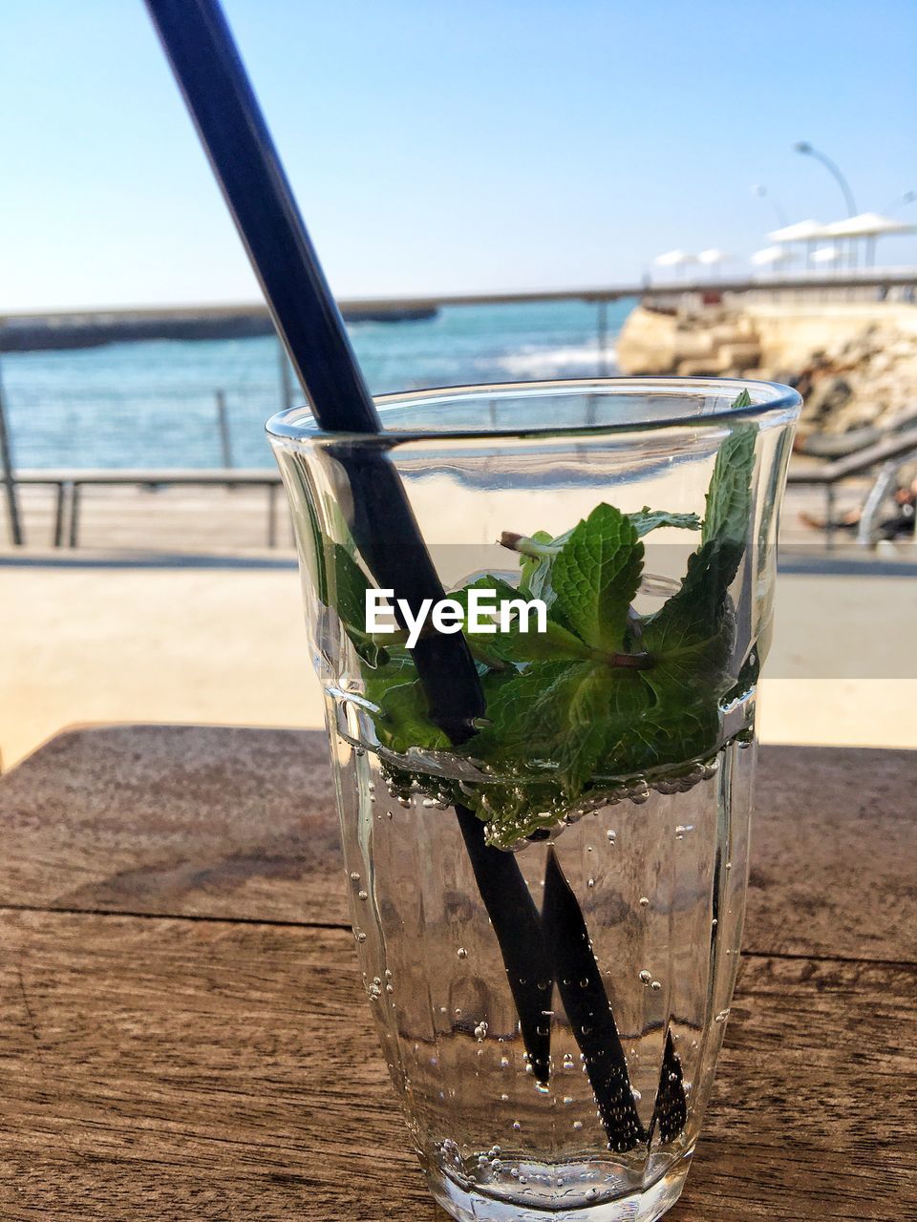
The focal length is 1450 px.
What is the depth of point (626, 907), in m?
0.236
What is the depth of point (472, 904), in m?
0.236
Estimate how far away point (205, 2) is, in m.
0.205
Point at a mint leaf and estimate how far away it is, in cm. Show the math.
Location: (599, 577)
Opposite edges: (593, 646), (606, 505)
Size in pixels = sqrt((606 - 593)^2 + (646 - 505)^2) = 142 px
Physical size ≈ 2.2 cm
Depth = focal length * physical size / size in pixels = 1450 * 2.2 / 142 = 22.5 cm
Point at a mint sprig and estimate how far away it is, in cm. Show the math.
Location: (582, 660)
Opposite edges: (402, 777), (747, 536)
Size in pixels = sqrt((747 - 402)^2 + (777 - 536)^2) = 421 px
Physical size ≈ 6.5 cm
Depth = focal length * physical size / size in pixels = 1450 * 6.5 / 421 = 22.4 cm
